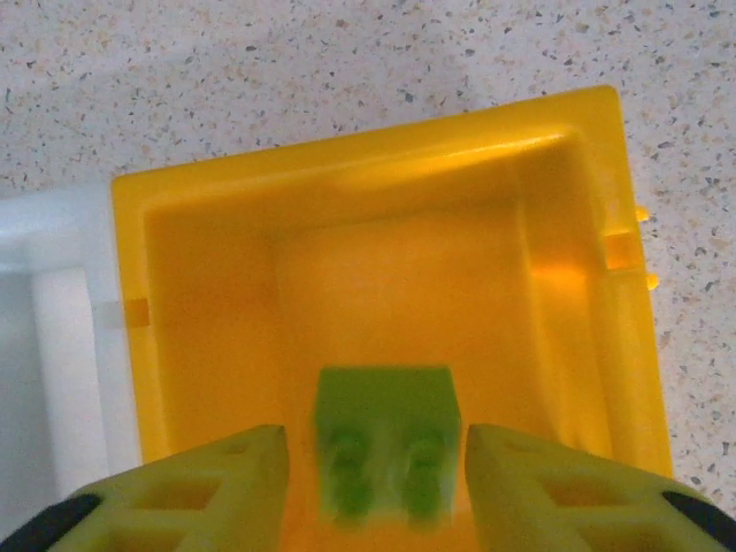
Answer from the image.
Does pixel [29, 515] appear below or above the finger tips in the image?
below

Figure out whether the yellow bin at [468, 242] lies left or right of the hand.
right

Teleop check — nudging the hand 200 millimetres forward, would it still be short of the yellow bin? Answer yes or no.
no

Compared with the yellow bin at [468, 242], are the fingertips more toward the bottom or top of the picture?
bottom

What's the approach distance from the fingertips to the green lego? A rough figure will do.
about 7 millimetres

